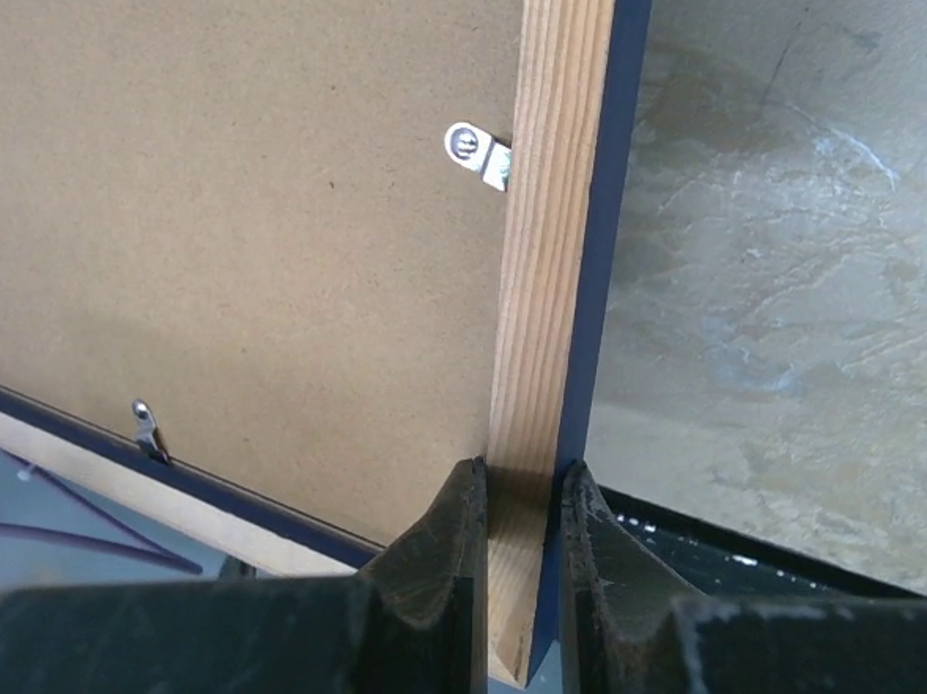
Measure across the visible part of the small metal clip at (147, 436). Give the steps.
Real size ≈ 1.9 cm
Edges: (135, 399), (156, 460)
Apparent size = √((156 − 135)² + (460 − 399)²) = 65 px
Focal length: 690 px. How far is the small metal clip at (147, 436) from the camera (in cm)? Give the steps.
Distance from the camera = focal length × real size ÷ apparent size = 690 × 1.9 ÷ 65 = 20.2 cm
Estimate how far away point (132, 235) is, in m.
0.178
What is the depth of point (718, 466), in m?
0.269
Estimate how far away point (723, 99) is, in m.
0.192
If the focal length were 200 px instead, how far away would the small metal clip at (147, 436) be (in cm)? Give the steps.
Distance from the camera = focal length × real size ÷ apparent size = 200 × 1.9 ÷ 65 = 5.8 cm
